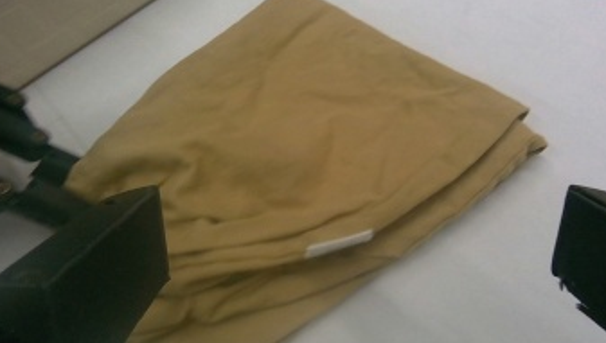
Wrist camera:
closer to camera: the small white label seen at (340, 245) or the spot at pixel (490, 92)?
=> The small white label seen at (340, 245).
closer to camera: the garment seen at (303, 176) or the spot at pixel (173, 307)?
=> The spot at pixel (173, 307).
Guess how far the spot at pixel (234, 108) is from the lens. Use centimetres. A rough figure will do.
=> Approx. 22 cm.
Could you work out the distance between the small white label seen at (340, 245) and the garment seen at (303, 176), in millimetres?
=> Approx. 47 mm.
